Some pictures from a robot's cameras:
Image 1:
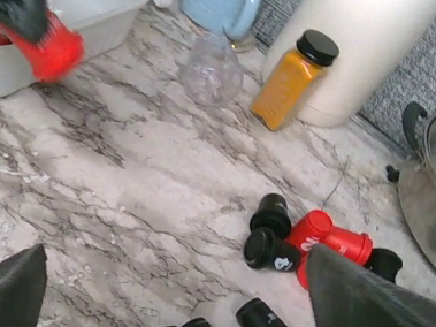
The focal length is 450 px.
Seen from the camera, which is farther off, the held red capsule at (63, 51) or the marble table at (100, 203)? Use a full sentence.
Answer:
Given the held red capsule at (63, 51) and the marble table at (100, 203), the farther one from the lens is the marble table.
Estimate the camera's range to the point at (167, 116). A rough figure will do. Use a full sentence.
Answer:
The distance from the camera to the point at (167, 116) is 470 millimetres.
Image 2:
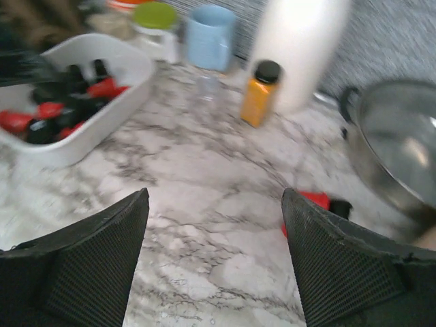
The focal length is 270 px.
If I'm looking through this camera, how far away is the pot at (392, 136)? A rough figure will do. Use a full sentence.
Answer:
The distance between the lens and the pot at (392, 136) is 475 millimetres.
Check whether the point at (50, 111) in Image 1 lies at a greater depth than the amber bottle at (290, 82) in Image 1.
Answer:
no
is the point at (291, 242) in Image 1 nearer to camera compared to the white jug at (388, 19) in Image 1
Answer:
yes
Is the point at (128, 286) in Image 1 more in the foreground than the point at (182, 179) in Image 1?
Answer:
yes
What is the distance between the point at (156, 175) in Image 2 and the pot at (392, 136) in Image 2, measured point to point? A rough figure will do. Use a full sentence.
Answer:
Measured point to point, the point at (156, 175) in Image 2 and the pot at (392, 136) in Image 2 are 415 millimetres apart.
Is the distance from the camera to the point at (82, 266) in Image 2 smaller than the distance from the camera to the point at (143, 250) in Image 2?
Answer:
yes
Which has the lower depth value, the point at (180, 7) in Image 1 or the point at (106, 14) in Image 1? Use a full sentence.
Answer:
Of the point at (180, 7) in Image 1 and the point at (106, 14) in Image 1, the lower depth value goes to the point at (106, 14) in Image 1.
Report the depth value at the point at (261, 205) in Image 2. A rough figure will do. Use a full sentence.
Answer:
The point at (261, 205) in Image 2 appears at a camera distance of 388 millimetres.
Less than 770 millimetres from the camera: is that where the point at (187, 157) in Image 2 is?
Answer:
yes
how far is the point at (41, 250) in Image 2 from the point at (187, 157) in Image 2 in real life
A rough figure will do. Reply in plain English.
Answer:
Straight-line distance, the point at (187, 157) in Image 2 to the point at (41, 250) in Image 2: 355 millimetres.
